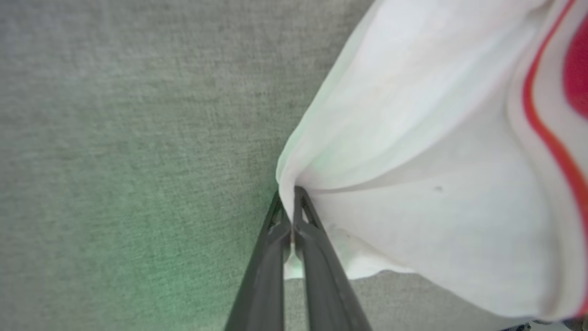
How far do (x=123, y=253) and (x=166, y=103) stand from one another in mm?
57

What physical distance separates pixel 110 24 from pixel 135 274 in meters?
0.084

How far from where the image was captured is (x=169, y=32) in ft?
0.200

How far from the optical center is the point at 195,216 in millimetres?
78

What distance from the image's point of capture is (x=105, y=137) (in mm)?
68

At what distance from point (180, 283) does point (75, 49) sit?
8.5 centimetres

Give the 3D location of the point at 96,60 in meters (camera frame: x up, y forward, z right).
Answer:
(0.028, 0.061, -0.055)

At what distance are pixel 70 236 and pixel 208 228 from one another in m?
0.048

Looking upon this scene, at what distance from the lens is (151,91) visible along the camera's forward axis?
0.064 m

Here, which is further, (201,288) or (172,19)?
(201,288)

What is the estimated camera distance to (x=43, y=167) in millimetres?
69

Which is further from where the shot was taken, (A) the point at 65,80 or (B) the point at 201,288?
(B) the point at 201,288

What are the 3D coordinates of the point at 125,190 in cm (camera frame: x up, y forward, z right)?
(-1.0, 7.3, -5.5)

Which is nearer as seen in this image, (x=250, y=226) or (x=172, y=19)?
(x=172, y=19)

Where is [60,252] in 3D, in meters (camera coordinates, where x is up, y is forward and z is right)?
(-0.034, 0.077, -0.085)

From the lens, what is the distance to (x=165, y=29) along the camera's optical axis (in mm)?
60

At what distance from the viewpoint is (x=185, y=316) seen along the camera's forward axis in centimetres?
9.1

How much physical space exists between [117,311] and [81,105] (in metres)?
0.081

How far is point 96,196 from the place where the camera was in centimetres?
7.2

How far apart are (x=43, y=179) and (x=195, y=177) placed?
0.050 meters

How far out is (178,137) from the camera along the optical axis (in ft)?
0.227
